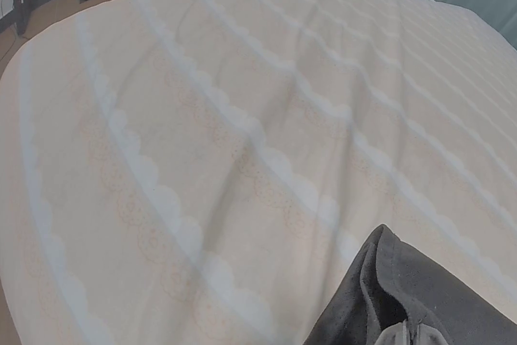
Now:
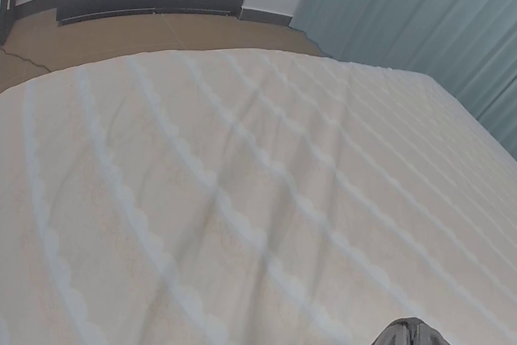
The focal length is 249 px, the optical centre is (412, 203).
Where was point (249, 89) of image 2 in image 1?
[309, 4]
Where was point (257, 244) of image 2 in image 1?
[342, 119]
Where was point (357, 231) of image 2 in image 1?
[430, 123]
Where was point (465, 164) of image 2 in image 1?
[516, 89]
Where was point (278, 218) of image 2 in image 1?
[358, 101]
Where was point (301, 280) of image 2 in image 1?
[385, 153]
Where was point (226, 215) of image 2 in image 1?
[308, 94]
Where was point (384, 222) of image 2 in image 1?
[453, 120]
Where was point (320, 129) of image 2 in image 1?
[382, 39]
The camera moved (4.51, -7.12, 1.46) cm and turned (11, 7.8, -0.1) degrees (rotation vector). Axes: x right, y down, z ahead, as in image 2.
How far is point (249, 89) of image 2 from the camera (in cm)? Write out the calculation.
Match in image 1: (309, 4)
Lens distortion: too large to triangulate
Estimated depth ≈ 31.6 cm
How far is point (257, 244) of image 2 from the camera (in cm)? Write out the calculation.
Match in image 1: (342, 119)
Lens distortion: too large to triangulate
Estimated depth ≈ 19.9 cm
